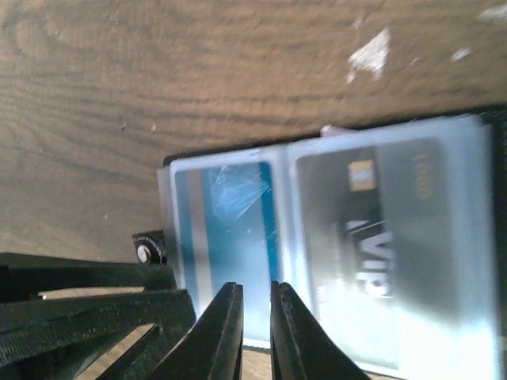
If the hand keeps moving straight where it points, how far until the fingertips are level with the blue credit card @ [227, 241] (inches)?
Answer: approximately 2.1 inches
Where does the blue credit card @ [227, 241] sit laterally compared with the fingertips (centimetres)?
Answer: 1.4 centimetres left
